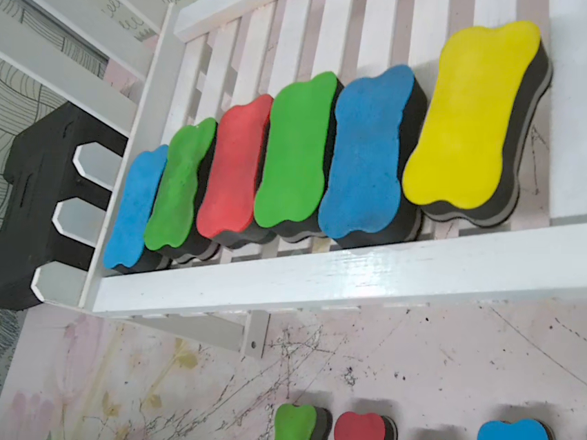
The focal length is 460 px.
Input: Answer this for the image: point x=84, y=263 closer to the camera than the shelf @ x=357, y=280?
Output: No
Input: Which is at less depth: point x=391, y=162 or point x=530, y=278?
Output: Point x=530, y=278
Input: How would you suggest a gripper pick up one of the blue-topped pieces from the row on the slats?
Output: Grip it gently at its narrower waist and lift it straight up so it doesn't knock into the pieces beside it.
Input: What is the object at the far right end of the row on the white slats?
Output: It is a yellow-topped eraser-like sponge block with wavy edges and a dark grey and black base.
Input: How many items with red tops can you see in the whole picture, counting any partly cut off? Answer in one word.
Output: Two
